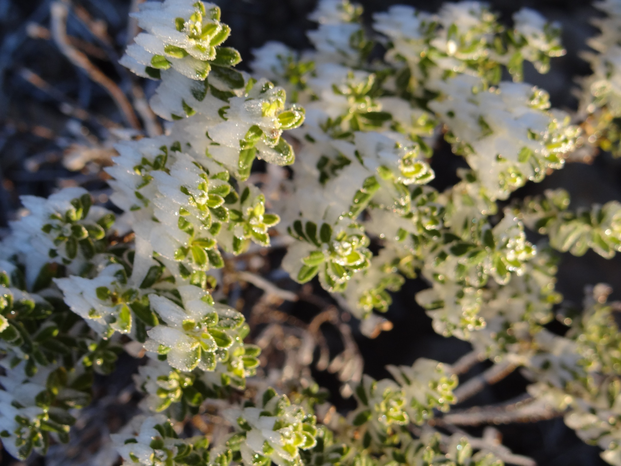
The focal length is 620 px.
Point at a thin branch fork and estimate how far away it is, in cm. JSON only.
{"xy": [503, 413], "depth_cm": 25.7}
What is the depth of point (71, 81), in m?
0.34
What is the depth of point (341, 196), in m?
0.19
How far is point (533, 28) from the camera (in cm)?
22.2
